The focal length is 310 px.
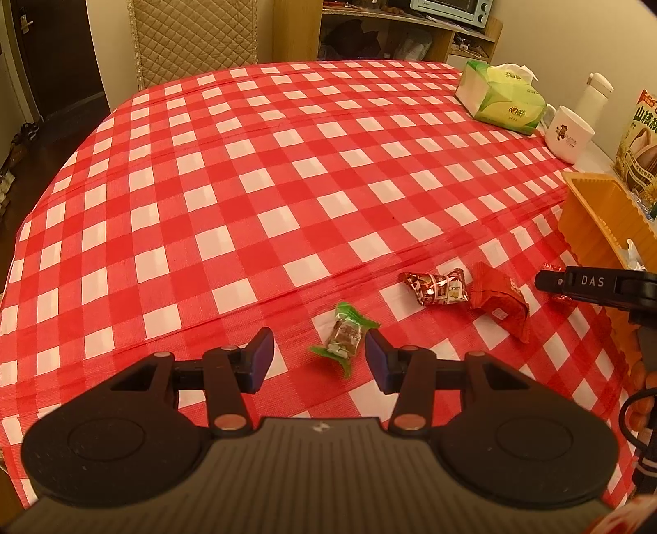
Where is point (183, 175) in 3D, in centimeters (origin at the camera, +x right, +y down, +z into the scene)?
(-13.7, -8.4, 27.6)

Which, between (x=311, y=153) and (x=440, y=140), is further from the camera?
(x=440, y=140)

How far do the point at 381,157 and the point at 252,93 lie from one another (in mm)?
217

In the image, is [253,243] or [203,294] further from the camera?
[253,243]

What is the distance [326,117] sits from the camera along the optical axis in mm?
355

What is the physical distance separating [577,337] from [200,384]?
31.2 cm

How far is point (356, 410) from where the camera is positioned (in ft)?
0.563

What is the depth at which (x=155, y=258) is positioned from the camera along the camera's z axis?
0.220 metres

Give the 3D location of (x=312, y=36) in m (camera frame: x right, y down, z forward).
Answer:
(-0.026, -0.701, 0.778)

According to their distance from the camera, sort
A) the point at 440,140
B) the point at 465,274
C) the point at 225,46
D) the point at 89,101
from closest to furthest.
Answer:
the point at 465,274
the point at 440,140
the point at 225,46
the point at 89,101

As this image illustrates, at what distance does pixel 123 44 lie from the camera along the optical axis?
0.754 meters

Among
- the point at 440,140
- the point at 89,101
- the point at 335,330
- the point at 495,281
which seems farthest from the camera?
the point at 89,101

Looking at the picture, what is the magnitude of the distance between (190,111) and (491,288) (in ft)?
1.324

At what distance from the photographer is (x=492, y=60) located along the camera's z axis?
1.039 m

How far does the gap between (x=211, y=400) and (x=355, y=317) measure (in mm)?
138

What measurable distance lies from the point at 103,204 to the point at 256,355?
0.258 m

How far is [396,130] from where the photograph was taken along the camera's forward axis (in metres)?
0.357

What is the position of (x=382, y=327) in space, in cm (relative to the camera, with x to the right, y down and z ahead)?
(4.2, 4.7, 20.5)

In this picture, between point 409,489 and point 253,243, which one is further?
point 253,243

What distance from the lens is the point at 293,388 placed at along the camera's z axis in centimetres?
17.6

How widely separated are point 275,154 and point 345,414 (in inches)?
9.88

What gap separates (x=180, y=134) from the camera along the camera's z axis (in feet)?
1.041

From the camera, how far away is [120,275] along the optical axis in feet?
0.681
